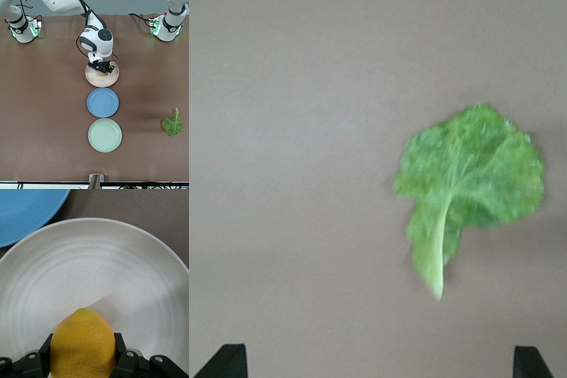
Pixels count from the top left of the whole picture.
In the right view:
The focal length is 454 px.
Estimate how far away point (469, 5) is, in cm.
39.8
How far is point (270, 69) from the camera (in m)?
0.42
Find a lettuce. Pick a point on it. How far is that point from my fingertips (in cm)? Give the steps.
Where the fingertips would meet: at (380, 371), depth: about 16.4 cm
Lettuce: at (469, 178), depth: about 40.3 cm
Ahead = object depth - fingertip depth = 40.3 - 16.4 = 23.9 cm
Right of the fingertips: about 6.5 cm
Down from the fingertips: about -8.2 cm
Straight-line distance = sqrt(ahead^2 + right^2 + down^2) = sqrt(23.9^2 + 6.5^2 + (-8.2)^2) = 26.1 cm
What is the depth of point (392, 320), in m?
0.45
